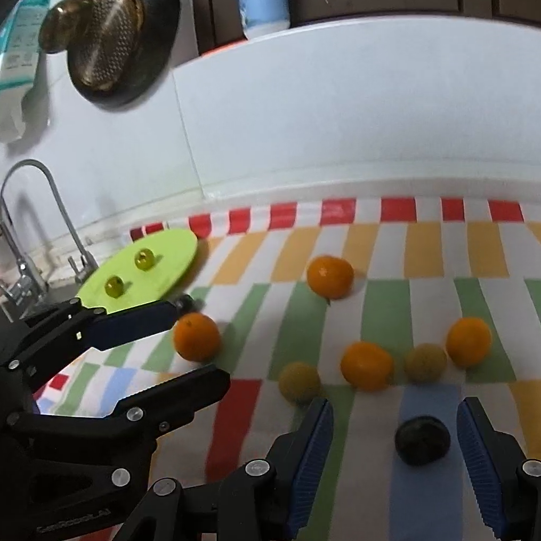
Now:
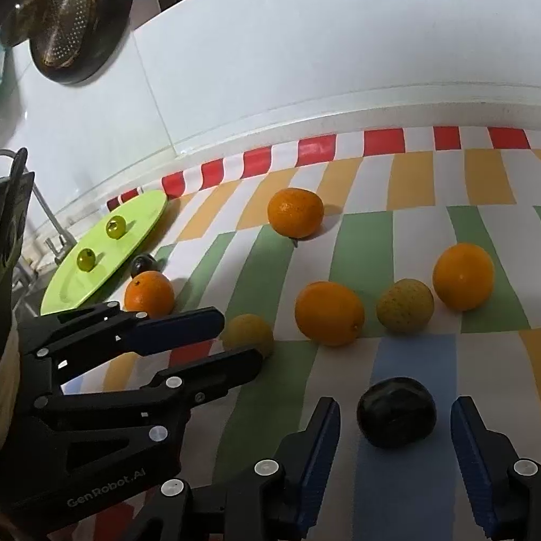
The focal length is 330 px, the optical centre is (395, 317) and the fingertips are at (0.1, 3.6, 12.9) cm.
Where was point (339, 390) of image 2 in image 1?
[375, 424]
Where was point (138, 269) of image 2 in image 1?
[182, 309]
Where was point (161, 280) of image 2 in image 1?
[210, 323]
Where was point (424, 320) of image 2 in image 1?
[439, 374]
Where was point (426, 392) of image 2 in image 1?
[443, 425]
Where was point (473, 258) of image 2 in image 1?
[476, 328]
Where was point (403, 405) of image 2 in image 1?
[429, 434]
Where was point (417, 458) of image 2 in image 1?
[436, 473]
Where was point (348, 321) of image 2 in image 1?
[382, 372]
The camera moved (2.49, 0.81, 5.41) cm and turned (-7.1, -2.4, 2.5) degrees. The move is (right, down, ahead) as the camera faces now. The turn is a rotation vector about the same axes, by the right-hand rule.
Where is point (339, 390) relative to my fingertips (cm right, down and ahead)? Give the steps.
Same point in image 1: (375, 424)
Lens distortion: small
Corrected for the turn = (375, 424) rotated by (7.1, 2.4, -2.5) degrees = (393, 381)
Parallax in x = 393 - 339 = 54 px
Pixels from centre = 393 - 395 = -2 px
Depth = (focal length * move right - pixels from centre * move ahead) / parallax = (330 * 2.49 - (-2) * 5.41) / 54 = (821.7 - (-10.82)) / 54 = 832.52 / 54 = 15.4 cm
Right of the camera = (x - centre x) * depth / focal length = (339 - 395) * 15.4 / 330 = -2.6 cm
Down from the camera = (y - centre y) * depth / focal length = (390 - 317) * 15.4 / 330 = 3.4 cm
Offset = (right, down, depth) - fingertips = (-2.6, 3.4, 15.4) - (0.1, 3.6, 12.9) = (-2.7, -0.2, 2.5) cm
Between the fingers? no
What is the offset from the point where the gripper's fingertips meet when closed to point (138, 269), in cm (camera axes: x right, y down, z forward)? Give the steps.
Same point in image 1: (182, 309)
Lens distortion: too large to triangulate
Estimated depth: about 21.4 cm
Right of the camera: about -21.7 cm
Down from the camera: about -4.0 cm
Offset = (right, down, depth) - fingertips = (-21.7, -4.0, 21.4) - (0.1, 3.6, 12.9) = (-21.8, -7.6, 8.5) cm
Between the fingers? no
